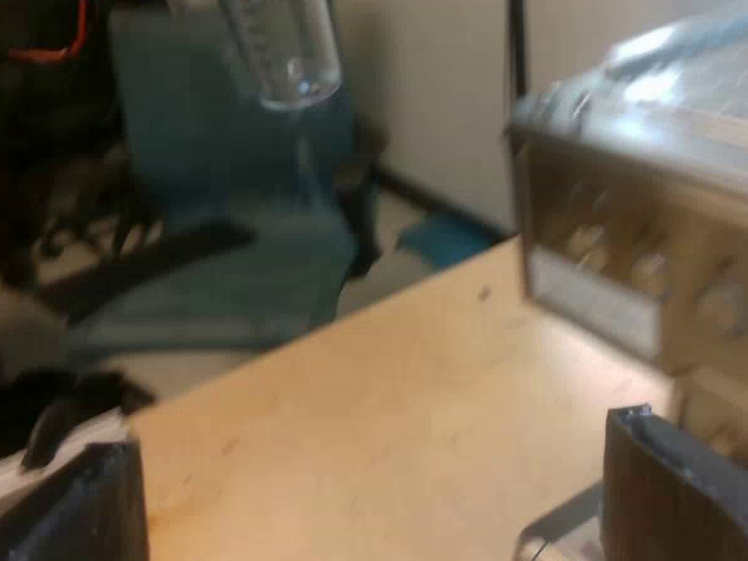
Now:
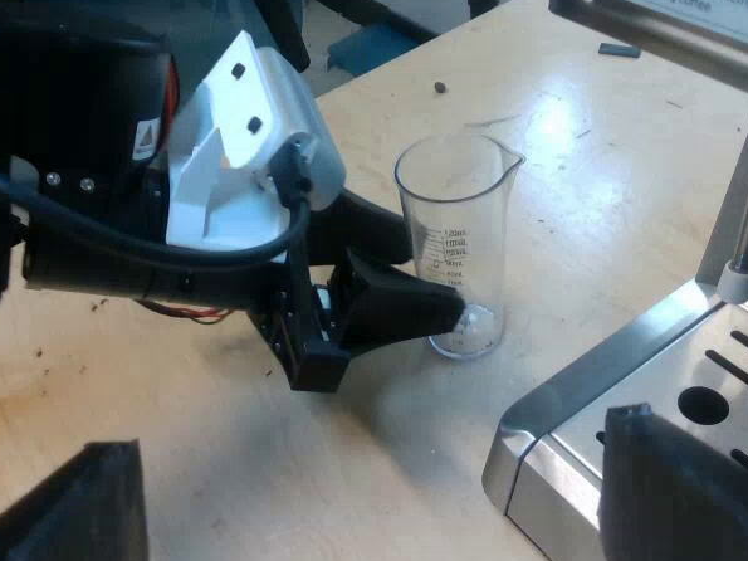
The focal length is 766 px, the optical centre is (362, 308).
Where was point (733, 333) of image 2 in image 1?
hidden
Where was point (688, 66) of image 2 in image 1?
[588, 335]
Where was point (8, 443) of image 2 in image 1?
[164, 548]
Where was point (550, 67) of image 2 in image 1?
hidden
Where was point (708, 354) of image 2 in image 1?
hidden
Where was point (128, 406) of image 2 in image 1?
[251, 525]
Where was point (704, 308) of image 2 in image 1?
hidden
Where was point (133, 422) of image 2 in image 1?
[254, 536]
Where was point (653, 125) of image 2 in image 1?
hidden
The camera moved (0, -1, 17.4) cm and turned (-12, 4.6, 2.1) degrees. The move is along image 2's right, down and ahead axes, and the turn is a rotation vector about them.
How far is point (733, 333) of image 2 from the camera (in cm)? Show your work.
Match in image 1: hidden, so can't triangulate
Depth ≈ 32.9 cm
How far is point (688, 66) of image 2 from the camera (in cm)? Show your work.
Match in image 1: (588, 335)
Lens distortion: small
With the camera's turn undone = (588, 335) rotated by (12, -4.6, -2.1) degrees = (523, 167)
Disparity in x = 523 - 688 = -165 px
Pixels from centre = 523 - 362 = 161 px
Depth = (focal length × move right - pixels from centre × move ahead) / disparity = (766 × 0 - 161 × 17.4) / (-165) = (0 - 2801.4) / (-165) = -2801.4 / (-165) = 17.0 cm
